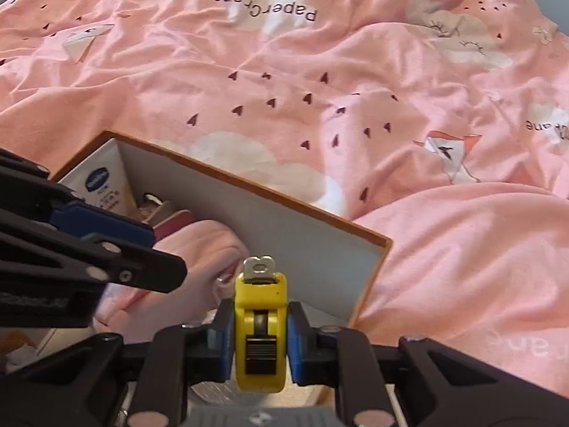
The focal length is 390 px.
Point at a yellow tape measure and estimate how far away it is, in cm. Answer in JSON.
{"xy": [261, 289], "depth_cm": 13.1}
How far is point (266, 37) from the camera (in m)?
0.519
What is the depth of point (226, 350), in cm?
9.5
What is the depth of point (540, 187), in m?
0.367
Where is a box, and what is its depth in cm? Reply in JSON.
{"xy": [329, 259], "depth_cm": 24.6}
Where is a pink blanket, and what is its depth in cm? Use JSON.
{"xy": [406, 94], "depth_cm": 47.8}
